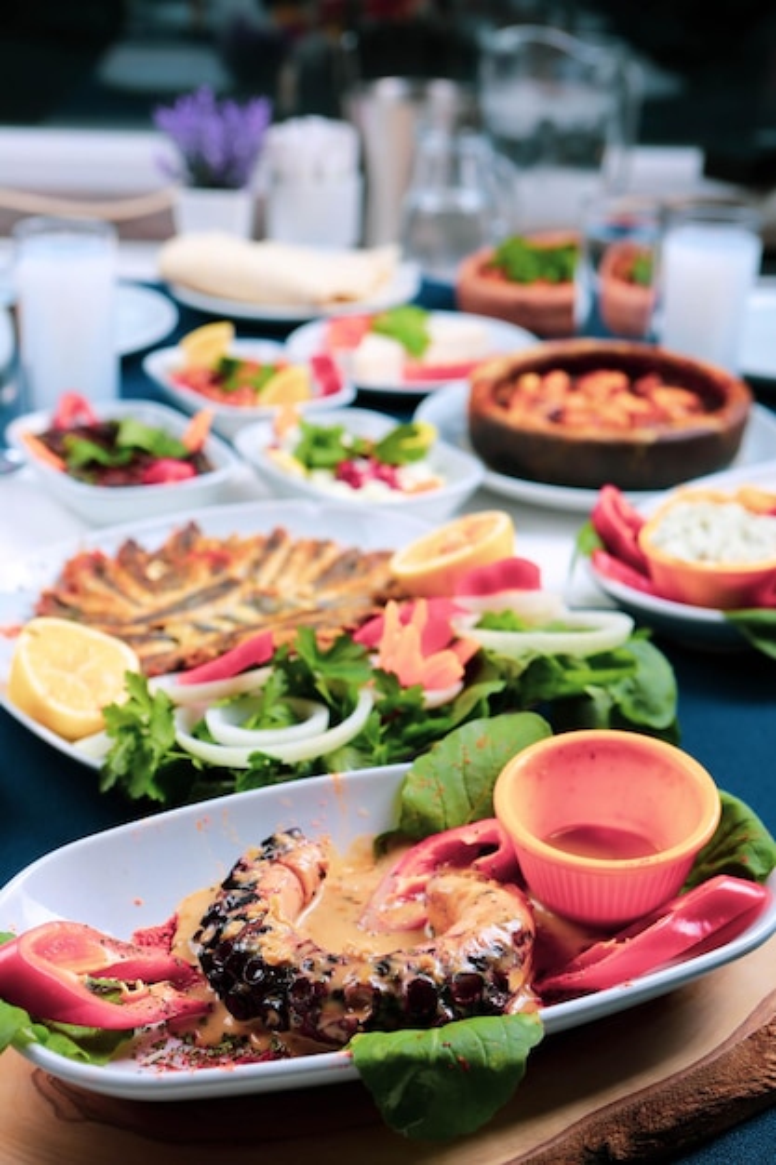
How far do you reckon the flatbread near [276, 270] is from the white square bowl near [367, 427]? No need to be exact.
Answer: Approximately 0.3 m.
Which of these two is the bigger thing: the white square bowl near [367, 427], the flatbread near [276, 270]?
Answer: It's the flatbread.
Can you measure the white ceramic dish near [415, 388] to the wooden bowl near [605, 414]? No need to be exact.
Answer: Approximately 0.2 m.
